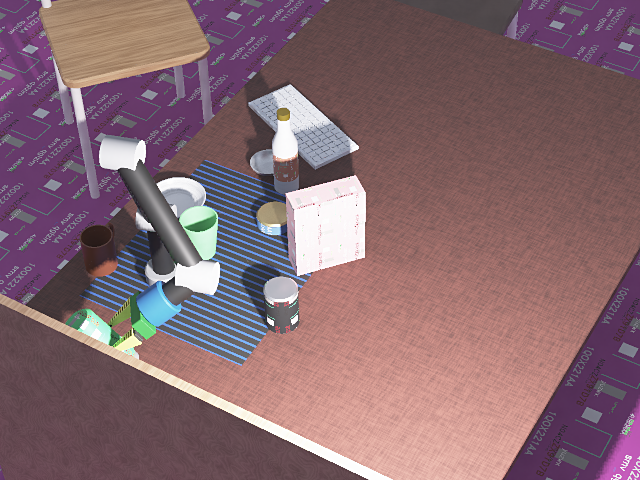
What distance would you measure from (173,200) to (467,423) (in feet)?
3.044

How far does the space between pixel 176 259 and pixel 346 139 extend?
838mm

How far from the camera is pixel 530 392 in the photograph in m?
2.752

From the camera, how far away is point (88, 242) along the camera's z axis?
301.2cm

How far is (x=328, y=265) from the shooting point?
3008mm

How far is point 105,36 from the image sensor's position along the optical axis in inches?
155.19

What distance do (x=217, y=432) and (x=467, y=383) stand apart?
58.3 cm

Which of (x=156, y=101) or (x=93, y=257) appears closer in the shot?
(x=93, y=257)

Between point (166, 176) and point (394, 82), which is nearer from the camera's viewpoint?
point (166, 176)

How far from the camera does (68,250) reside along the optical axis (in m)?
3.963

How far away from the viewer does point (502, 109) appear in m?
3.397

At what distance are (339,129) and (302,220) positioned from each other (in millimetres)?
516

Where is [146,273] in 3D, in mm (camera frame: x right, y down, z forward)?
(-386, 75, 2964)

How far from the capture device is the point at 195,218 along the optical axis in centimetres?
303.0

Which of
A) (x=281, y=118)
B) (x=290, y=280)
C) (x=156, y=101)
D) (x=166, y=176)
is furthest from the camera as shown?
(x=156, y=101)

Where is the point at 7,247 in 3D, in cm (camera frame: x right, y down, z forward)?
(-93.2, 2.2, 397.6)

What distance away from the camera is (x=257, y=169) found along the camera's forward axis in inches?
127.69
